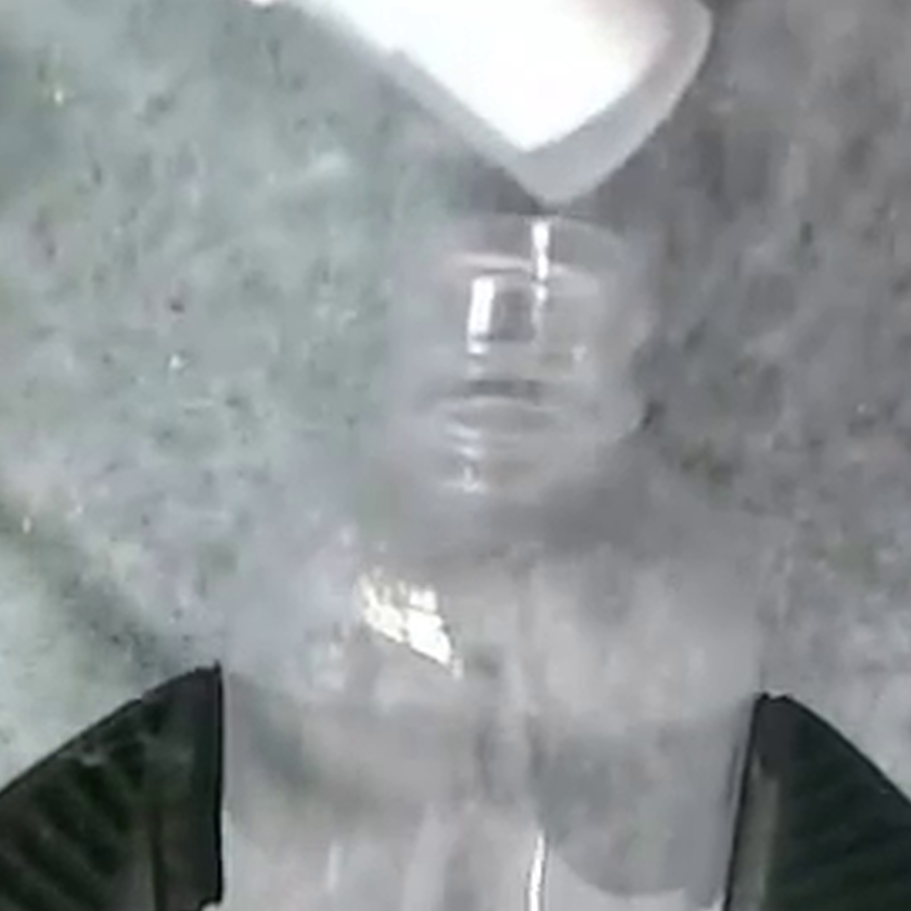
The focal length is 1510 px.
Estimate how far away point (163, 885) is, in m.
0.12
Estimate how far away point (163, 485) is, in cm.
13.4
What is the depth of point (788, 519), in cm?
13.4
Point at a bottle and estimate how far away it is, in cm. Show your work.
Pixel: (495, 650)
Endpoints: (230, 754), (737, 754)
Size in pixels = 737 - 230 = 507 px
Physical size ≈ 4.3 cm
Distance from the camera = focal length * physical size / size in pixels = 1510 * 4.3 / 507 = 12.8 cm
